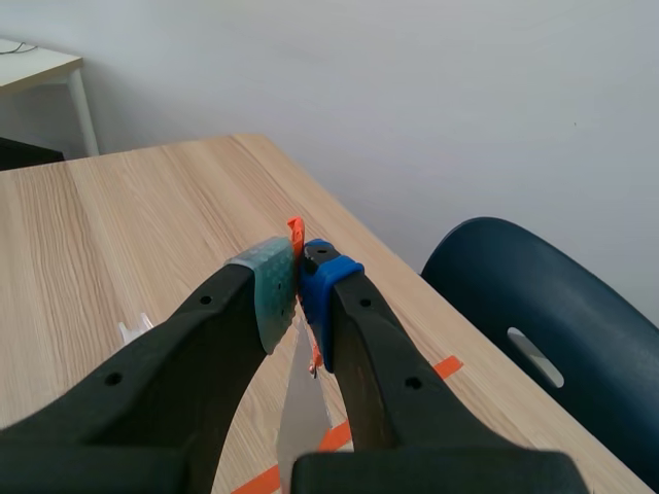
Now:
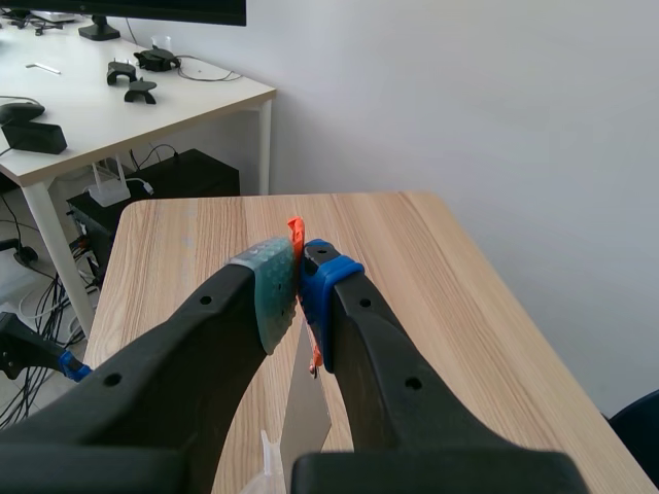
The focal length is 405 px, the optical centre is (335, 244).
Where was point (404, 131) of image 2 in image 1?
[225, 85]
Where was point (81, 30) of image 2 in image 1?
out of view
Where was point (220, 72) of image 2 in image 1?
[9, 44]
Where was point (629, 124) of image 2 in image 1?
[403, 52]
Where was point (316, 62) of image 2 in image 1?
[119, 24]
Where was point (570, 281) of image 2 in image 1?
[394, 194]
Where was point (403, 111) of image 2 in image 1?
[219, 65]
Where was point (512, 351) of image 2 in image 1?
[338, 239]
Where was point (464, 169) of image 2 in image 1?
[287, 112]
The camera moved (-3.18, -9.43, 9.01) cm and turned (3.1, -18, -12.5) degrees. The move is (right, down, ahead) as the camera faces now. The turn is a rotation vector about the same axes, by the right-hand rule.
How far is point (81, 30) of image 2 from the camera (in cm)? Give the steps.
Same point in image 1: out of view, so can't triangulate
Depth by eye ≈ 135.5 cm
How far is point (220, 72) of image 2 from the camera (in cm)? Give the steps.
Same point in image 1: (9, 44)
Lens distortion: too large to triangulate
Depth by eye ≈ 122.3 cm
